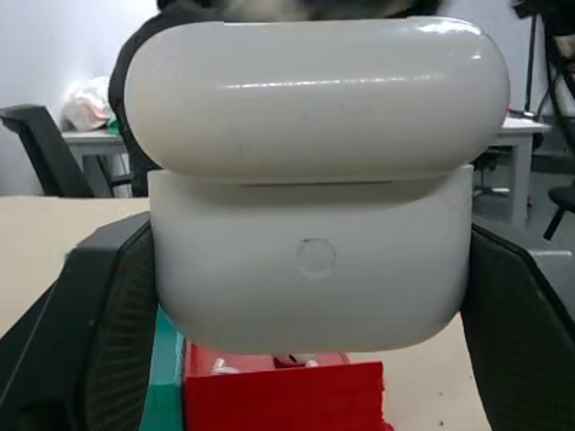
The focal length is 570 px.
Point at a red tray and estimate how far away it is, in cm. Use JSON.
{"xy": [264, 411], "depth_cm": 20.7}
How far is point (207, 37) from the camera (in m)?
0.081
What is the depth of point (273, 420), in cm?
20.8
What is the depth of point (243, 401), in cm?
20.6
